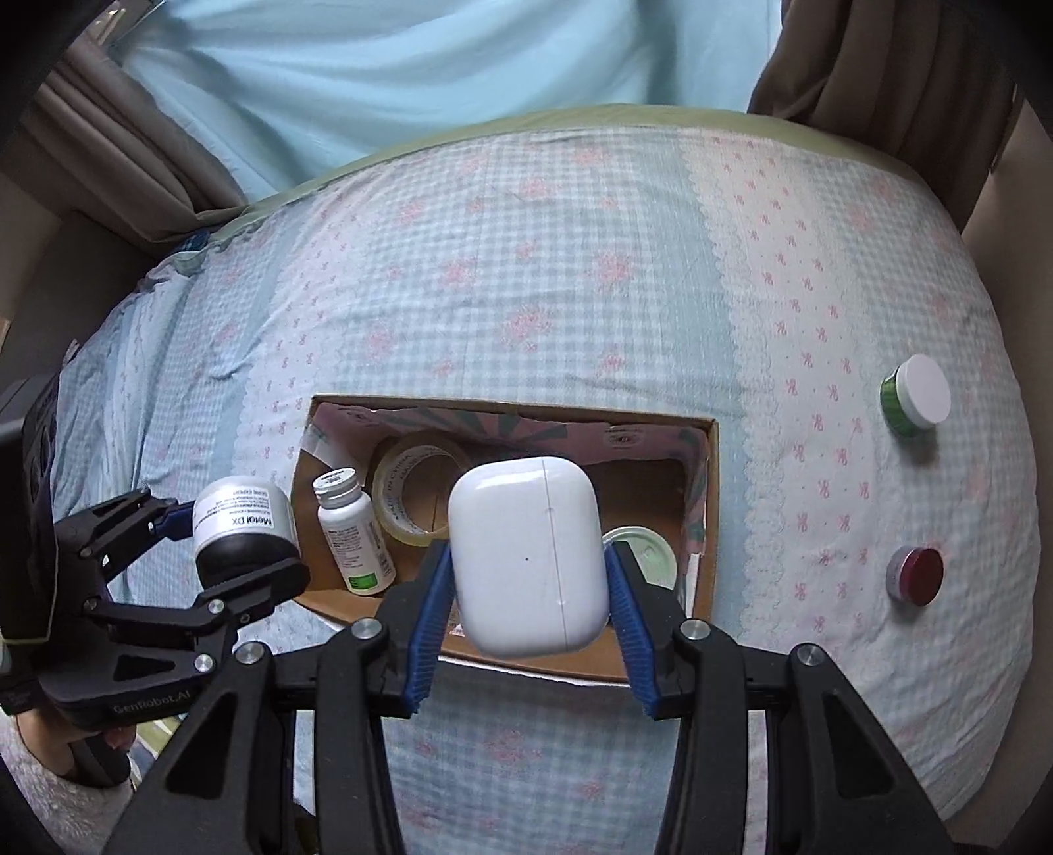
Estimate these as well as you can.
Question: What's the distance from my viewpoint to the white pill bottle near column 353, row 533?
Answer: 28.7 cm

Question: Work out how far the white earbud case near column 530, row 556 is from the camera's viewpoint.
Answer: 8.9 cm

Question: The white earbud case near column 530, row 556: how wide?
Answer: 3.6 cm

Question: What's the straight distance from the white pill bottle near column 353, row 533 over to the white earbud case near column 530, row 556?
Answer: 24.3 cm

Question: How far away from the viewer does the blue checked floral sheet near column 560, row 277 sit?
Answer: 36.6 cm

